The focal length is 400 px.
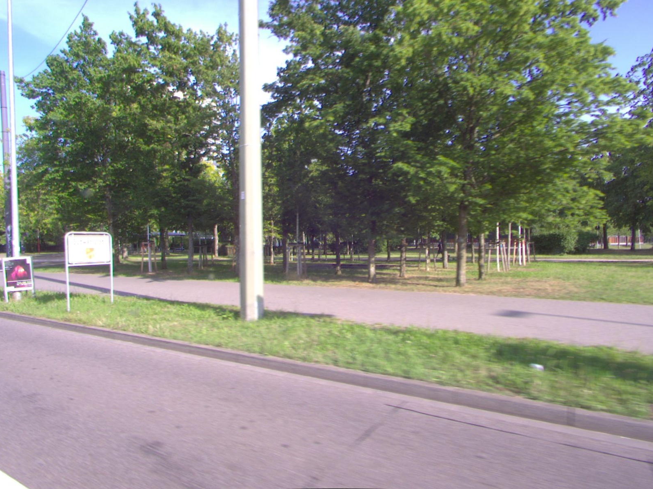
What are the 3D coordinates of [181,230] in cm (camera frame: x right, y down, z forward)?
(-661, -63, 1847)

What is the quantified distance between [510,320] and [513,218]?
191 inches

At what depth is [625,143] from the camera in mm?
8721

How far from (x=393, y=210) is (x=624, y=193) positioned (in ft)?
130

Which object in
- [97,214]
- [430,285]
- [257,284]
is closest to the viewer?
[257,284]

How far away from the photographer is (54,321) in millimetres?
8343

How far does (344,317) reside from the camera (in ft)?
24.6

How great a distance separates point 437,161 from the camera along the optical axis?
35.3 ft

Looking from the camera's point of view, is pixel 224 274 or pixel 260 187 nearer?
pixel 260 187

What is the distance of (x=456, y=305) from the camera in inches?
328

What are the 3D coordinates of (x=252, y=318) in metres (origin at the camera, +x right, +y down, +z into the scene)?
(-1.38, 1.31, 7.45)

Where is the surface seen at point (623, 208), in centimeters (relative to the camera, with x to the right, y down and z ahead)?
(2708, -316, 3598)

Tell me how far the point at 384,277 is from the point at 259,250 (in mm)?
8724

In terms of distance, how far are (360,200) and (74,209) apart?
52.9 feet

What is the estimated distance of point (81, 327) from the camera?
776 centimetres

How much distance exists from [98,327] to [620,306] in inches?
399

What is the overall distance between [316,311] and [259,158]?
3100 millimetres

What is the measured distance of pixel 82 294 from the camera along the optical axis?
1093 cm

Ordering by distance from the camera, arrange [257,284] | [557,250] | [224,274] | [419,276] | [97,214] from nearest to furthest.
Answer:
[257,284] < [419,276] < [224,274] < [97,214] < [557,250]

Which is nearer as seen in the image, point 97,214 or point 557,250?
point 97,214

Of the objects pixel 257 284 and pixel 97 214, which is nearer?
pixel 257 284

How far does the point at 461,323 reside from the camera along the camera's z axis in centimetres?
679

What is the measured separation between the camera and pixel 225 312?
802 cm
